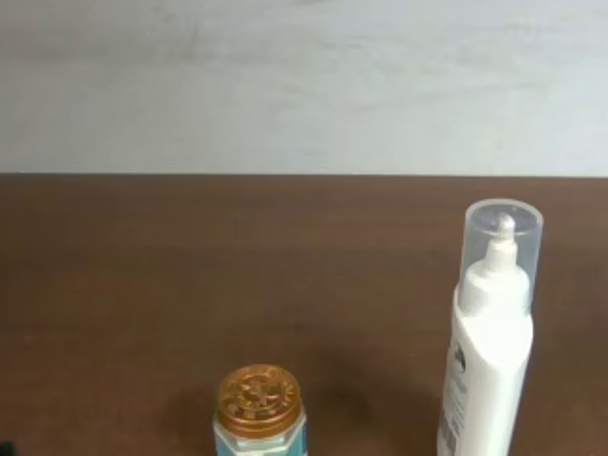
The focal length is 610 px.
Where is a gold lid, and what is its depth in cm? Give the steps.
Pixel: (259, 406)
Endpoints: (218, 401), (301, 401)
Span in pixels = 301 - 218 = 83 px
Physical span ≈ 3.8 cm
Distance from the camera = focal length · physical span / span in pixels = 610 · 3.8 / 83 = 27.9 cm
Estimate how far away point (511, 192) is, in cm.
59.3
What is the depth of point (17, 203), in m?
0.583
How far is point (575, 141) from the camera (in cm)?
60.6
